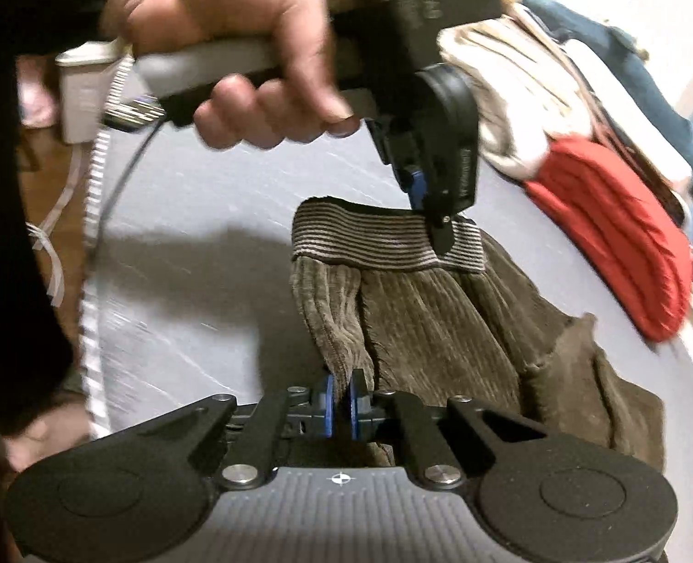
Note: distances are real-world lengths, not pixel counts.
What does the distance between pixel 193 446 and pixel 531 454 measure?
0.234 ft

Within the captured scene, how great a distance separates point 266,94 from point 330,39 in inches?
1.67

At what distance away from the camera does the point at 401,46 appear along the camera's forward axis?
0.418 ft

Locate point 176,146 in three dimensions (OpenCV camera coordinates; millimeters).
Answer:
(-211, -170, 366)

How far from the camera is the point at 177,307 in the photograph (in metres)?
0.226

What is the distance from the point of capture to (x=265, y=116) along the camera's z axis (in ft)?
0.528

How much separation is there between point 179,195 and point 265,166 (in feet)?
0.429

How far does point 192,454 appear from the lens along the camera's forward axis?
0.059 m

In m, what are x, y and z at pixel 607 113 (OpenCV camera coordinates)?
(0.678, -0.447, 0.615)

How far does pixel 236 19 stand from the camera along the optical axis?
0.419 ft

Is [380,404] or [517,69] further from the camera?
[517,69]

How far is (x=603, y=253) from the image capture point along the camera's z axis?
25.18 inches

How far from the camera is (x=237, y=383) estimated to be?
0.206m

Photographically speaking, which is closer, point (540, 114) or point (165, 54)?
point (165, 54)

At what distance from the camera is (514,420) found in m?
0.075

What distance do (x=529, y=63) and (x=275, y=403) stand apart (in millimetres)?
1052

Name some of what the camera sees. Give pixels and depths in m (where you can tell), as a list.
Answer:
- table (185, 283): 0.242 m
- striped waistband (367, 242)

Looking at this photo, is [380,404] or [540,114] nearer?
[380,404]
